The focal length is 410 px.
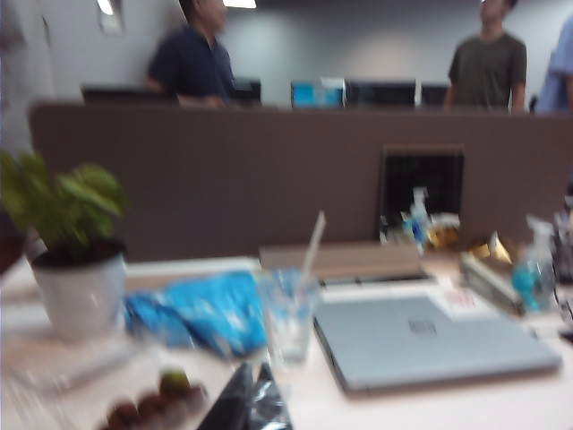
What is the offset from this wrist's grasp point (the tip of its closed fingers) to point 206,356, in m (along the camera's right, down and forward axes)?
(-0.119, 0.167, 0.501)

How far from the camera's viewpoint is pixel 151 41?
6.890ft

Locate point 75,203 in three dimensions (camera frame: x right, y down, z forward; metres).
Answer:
(-0.302, -0.017, 0.565)

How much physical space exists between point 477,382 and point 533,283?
0.937 ft

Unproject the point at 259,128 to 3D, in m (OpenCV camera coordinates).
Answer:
(-0.071, -0.177, 0.821)

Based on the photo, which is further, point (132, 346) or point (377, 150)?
point (377, 150)

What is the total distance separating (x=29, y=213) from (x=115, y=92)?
913 mm

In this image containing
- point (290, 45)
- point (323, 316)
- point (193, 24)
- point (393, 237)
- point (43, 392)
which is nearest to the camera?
point (43, 392)

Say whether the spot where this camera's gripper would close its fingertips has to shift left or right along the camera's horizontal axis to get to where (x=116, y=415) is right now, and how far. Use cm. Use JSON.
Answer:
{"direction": "left", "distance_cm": 18.5}

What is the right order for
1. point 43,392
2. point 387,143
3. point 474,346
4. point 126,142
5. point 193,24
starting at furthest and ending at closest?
point 193,24
point 387,143
point 126,142
point 474,346
point 43,392

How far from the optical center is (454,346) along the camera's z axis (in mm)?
598

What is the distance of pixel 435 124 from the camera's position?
2.925 feet

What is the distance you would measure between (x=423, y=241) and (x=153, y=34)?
71.29 inches

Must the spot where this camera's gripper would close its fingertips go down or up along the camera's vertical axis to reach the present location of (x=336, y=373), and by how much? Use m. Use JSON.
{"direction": "down", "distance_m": 0.176}

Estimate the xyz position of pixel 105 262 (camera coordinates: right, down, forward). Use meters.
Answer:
(-0.284, 0.069, 0.614)

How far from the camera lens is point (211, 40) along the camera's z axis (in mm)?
2198

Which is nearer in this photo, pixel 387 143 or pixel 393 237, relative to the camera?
pixel 387 143

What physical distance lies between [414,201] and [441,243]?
15.6cm

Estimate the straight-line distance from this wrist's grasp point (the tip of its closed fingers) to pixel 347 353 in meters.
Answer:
0.509

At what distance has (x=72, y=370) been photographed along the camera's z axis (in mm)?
545

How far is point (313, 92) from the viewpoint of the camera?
4.165 metres

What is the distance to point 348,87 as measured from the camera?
4.110 meters

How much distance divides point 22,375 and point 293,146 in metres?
0.592

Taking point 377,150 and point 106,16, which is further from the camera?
point 106,16

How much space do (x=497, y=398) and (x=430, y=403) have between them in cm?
9.1

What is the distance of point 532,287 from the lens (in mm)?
746

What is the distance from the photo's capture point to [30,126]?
0.743m
